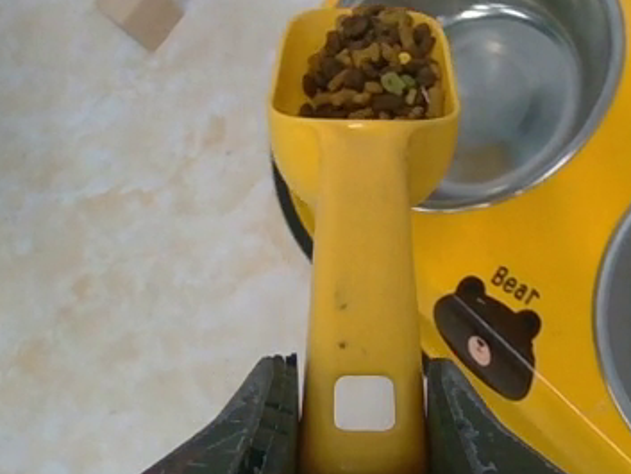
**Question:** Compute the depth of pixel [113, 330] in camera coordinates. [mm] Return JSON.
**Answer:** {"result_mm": 422}

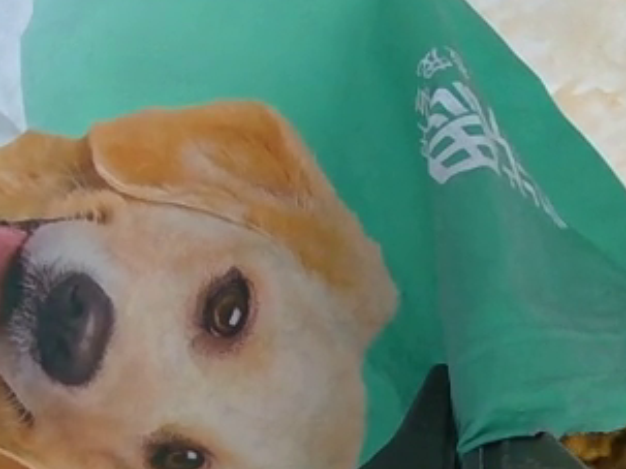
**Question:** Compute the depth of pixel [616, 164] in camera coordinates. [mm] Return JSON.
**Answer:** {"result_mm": 437}

